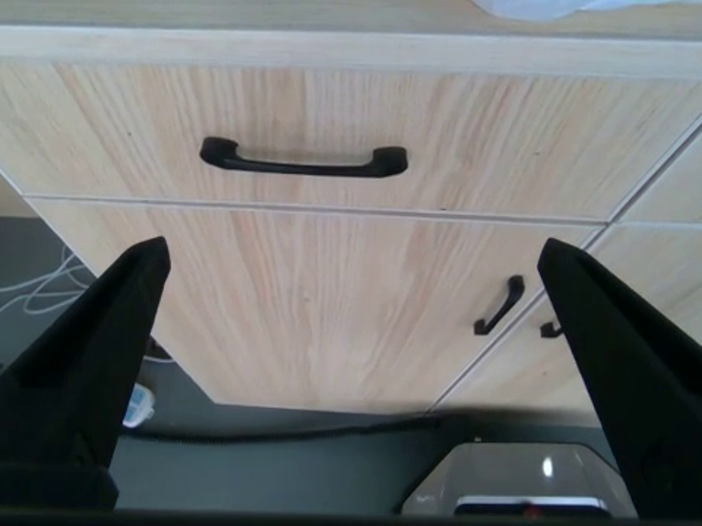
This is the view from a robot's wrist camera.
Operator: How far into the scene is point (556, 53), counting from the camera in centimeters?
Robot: 23.6 centimetres
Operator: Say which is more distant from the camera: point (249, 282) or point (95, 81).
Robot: point (249, 282)
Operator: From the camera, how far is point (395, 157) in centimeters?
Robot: 29.3 centimetres
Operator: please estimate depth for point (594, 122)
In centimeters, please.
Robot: 27.3 centimetres
